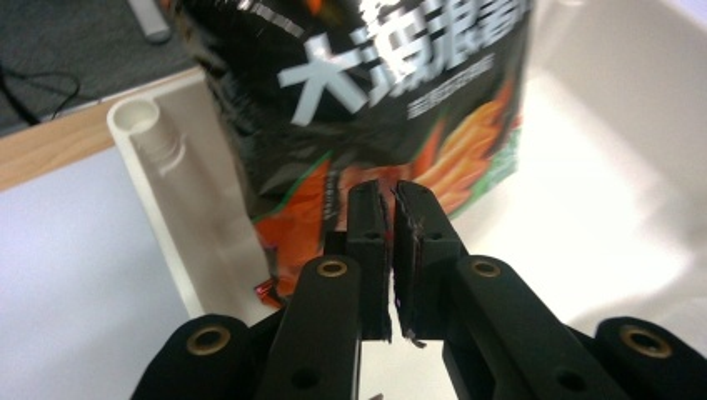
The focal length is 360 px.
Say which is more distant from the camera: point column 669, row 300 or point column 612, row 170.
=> Point column 612, row 170
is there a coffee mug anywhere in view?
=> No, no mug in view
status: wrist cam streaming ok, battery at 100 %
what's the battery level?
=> 100 %
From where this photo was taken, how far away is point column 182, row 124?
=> 15.8 cm
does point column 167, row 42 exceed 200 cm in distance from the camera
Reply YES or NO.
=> NO
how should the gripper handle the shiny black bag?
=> Grip it gently by an edge so the contents don't get crushed.
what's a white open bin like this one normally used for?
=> It's for holding and sorting loose items.
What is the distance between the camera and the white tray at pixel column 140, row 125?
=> 14.1 cm
